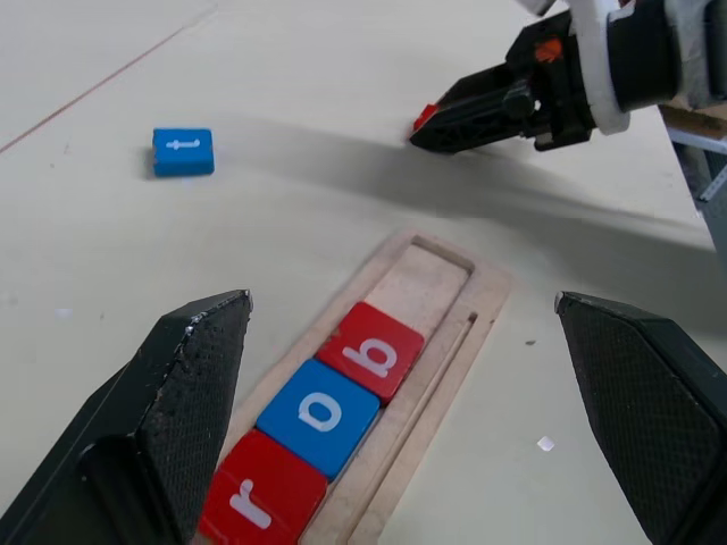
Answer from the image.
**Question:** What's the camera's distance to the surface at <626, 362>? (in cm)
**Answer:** 7.6 centimetres.

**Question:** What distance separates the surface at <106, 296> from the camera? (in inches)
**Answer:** 6.8 inches.

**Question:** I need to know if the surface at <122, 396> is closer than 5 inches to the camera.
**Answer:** Yes.

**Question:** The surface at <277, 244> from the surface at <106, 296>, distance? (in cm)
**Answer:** 7.1 centimetres.

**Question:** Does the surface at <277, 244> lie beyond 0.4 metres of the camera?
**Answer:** No.

